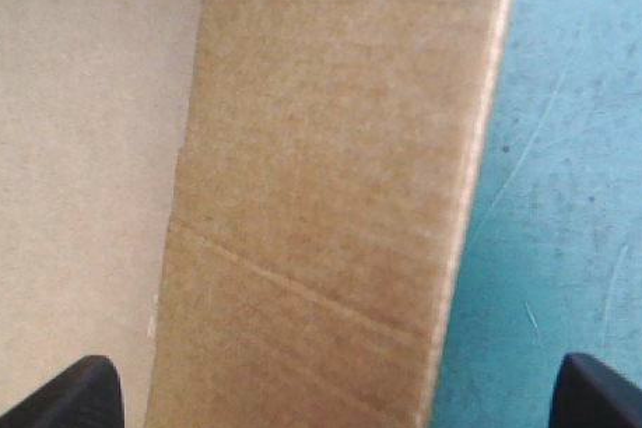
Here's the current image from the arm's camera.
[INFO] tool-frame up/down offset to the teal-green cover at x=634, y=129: 2.3 cm up
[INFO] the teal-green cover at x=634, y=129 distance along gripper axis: 11.4 cm
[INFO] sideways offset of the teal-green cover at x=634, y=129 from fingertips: 9.6 cm right
